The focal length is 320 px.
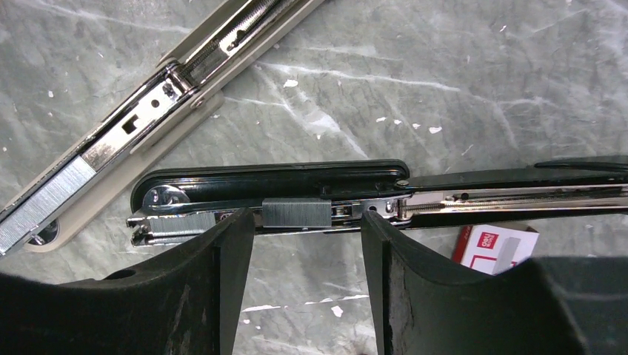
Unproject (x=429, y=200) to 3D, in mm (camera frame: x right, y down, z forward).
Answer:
(54, 12, 159)

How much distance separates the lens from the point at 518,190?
15.8 centimetres

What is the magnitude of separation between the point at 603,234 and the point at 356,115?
169mm

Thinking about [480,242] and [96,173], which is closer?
[96,173]

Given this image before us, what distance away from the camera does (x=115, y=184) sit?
0.600 feet

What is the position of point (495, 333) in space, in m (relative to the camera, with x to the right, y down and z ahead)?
(0.024, 0.021, 0.043)

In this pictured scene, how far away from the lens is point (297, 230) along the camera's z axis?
0.160 metres

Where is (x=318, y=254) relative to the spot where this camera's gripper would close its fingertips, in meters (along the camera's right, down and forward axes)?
(0.005, 0.029, 0.049)

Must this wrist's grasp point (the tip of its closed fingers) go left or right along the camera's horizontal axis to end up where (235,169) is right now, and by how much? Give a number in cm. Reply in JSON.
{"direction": "left", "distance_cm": 4.1}

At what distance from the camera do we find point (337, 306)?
20.8 cm

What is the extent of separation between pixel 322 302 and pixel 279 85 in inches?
5.40

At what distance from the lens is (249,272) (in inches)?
7.92

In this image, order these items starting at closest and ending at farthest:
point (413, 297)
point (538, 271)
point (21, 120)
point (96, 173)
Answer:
point (538, 271) < point (413, 297) < point (96, 173) < point (21, 120)

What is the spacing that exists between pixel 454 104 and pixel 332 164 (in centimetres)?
7.4

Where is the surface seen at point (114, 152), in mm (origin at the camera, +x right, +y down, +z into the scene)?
(-100, -11, 155)

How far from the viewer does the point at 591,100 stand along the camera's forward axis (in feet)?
0.566

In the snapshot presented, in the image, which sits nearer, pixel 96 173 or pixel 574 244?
pixel 96 173

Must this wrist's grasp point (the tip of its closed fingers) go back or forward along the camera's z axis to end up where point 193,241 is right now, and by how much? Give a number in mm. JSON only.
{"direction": "back", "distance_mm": 46}

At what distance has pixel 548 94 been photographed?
17.2cm

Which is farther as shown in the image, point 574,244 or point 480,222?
point 574,244

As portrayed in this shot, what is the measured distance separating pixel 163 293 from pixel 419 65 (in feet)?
0.513

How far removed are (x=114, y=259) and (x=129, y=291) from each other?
0.579ft

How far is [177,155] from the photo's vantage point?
18.2 centimetres

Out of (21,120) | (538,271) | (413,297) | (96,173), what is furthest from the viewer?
(21,120)

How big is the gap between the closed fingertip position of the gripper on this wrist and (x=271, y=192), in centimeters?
3.6

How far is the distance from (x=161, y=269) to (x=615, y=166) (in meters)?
0.212

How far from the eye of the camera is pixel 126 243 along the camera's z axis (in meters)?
0.196
